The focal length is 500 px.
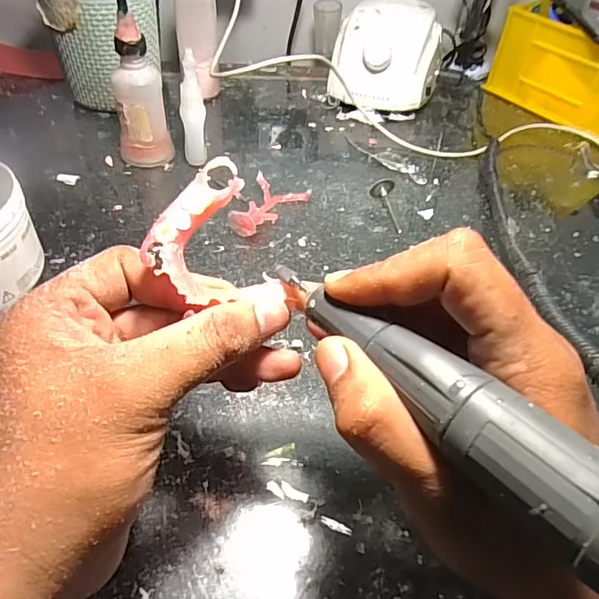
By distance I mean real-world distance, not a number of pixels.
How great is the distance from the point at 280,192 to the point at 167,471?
0.241 meters

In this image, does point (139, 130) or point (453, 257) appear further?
point (139, 130)

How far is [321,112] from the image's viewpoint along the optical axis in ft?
1.649

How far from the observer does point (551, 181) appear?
0.446 meters

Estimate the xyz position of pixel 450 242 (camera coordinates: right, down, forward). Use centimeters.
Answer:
(4.5, -1.7, 14.8)

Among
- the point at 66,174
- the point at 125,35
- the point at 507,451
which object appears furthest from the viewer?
the point at 66,174

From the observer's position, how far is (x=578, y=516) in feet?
0.365

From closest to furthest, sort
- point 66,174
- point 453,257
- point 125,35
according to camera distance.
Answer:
point 453,257, point 125,35, point 66,174

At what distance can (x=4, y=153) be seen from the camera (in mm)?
411

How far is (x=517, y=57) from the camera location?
20.50 inches

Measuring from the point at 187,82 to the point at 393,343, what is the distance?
0.313m

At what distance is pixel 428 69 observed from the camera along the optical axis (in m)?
0.495

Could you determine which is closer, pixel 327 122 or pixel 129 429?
pixel 129 429

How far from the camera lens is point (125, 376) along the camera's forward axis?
157mm

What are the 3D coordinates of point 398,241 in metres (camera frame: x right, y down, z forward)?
(0.074, -0.043, 0.372)

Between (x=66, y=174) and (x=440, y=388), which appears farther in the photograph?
(x=66, y=174)

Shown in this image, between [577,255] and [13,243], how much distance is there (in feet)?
1.260

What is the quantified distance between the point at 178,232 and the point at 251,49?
1.596 feet

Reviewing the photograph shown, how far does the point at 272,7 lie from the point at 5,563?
0.586 m

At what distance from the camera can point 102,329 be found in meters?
0.188

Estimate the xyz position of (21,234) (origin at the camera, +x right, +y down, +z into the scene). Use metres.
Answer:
(-0.161, -0.038, 0.290)

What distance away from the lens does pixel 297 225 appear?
377mm

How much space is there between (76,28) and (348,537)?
0.430 meters
